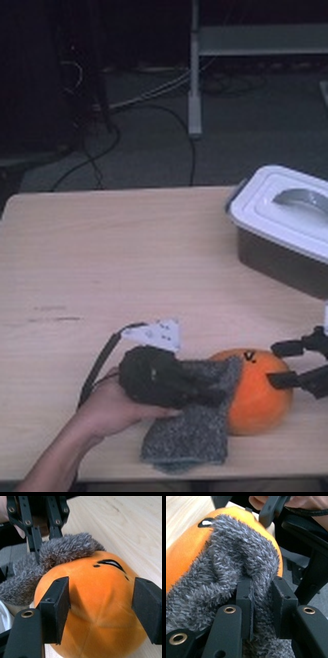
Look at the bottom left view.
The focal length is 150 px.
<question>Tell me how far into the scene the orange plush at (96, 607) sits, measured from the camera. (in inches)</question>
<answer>Approximately 3.8in.</answer>
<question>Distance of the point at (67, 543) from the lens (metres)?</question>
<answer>Approximately 0.146m.</answer>
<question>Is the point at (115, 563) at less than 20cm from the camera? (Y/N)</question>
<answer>Y.</answer>
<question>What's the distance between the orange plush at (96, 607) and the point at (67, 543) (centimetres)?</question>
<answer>Approximately 7.7cm.</answer>
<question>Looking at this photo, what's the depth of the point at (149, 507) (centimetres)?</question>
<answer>Approximately 37.0cm.</answer>
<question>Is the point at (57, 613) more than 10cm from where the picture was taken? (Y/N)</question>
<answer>N.</answer>
